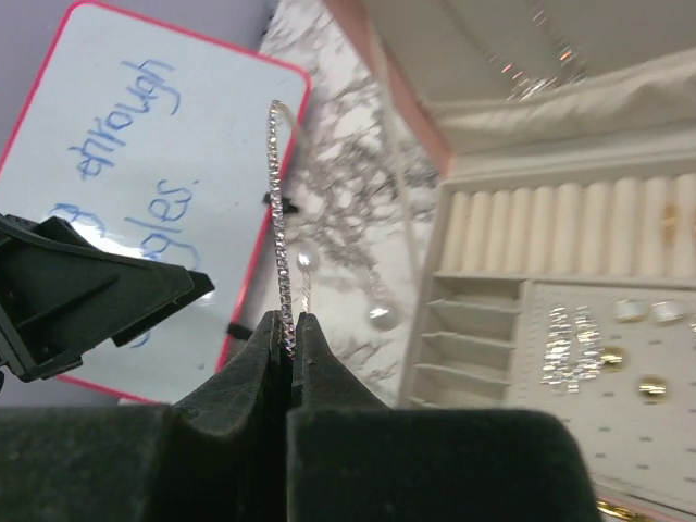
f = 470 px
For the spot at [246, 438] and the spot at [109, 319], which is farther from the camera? The spot at [109, 319]
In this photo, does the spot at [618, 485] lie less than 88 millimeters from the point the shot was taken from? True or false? False
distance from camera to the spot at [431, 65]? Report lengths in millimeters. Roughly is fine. Roughly 274 millimeters
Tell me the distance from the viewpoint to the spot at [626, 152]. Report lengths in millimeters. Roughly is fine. Roughly 262 millimeters
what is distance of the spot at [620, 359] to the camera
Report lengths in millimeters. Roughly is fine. Roughly 235 millimeters
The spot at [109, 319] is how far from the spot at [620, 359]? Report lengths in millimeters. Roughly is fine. Roughly 247 millimeters
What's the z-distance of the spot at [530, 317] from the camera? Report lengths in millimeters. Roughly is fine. Roughly 270 millimeters
